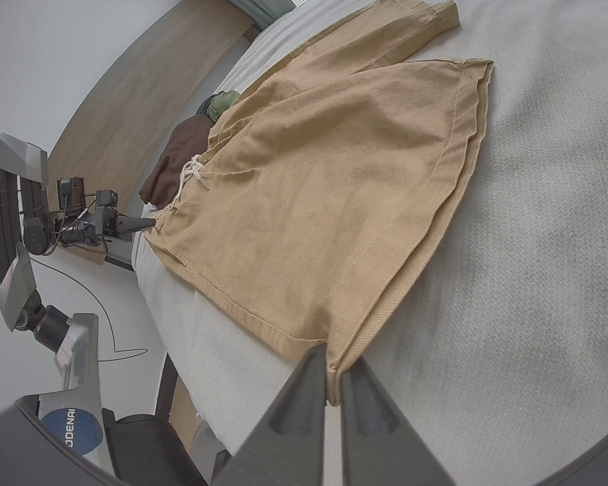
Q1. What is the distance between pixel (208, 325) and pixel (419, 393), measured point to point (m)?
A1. around 0.221 m

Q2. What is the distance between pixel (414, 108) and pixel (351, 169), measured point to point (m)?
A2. around 0.064 m

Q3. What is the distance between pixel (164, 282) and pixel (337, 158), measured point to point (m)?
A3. around 0.391 m

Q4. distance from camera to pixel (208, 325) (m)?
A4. around 0.242 m

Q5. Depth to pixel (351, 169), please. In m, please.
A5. around 0.159 m

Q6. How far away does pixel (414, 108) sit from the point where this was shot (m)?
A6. around 0.131 m

